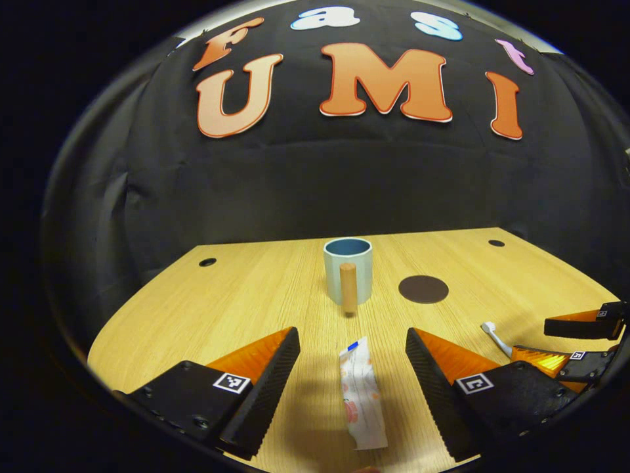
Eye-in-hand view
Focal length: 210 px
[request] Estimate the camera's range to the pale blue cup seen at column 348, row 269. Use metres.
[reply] 0.262 m
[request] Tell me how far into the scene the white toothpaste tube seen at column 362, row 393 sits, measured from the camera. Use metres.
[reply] 0.160 m
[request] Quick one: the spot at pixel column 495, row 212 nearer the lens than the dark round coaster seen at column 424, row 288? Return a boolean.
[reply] false
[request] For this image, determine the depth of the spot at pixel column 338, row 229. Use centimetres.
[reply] 64.9 cm
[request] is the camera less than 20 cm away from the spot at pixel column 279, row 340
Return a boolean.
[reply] true
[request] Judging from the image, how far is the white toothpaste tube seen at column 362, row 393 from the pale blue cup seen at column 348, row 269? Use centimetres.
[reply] 17.5 cm
